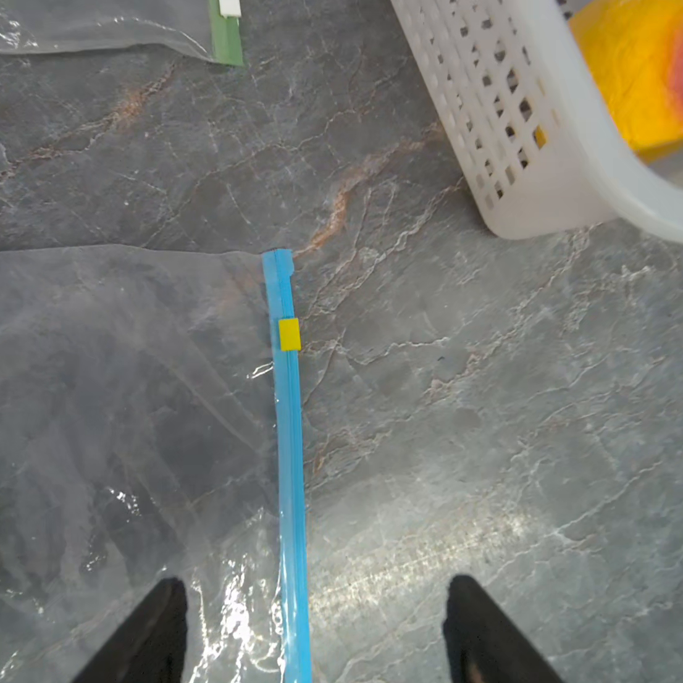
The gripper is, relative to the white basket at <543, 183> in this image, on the left.
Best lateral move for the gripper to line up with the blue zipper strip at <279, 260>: left.
